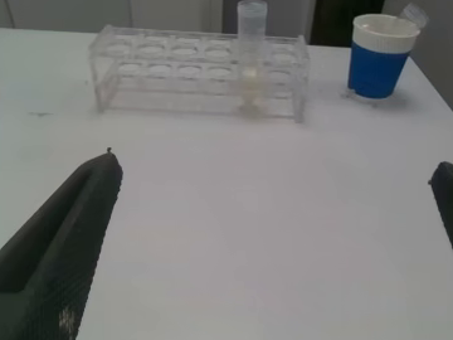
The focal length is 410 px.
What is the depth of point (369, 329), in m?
0.278
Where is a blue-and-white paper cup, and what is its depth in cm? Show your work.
Location: (386, 33)
Endpoints: (379, 97), (387, 16)
Apparent span = sqrt((387 - 379)^2 + (97 - 16)^2) = 81 px
Actual span ≈ 10.0 cm
Depth = focal length * actual span / apparent span = 410 * 10.0 / 81 = 50.6 cm
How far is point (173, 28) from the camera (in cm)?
120.5
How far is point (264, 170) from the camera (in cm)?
40.2
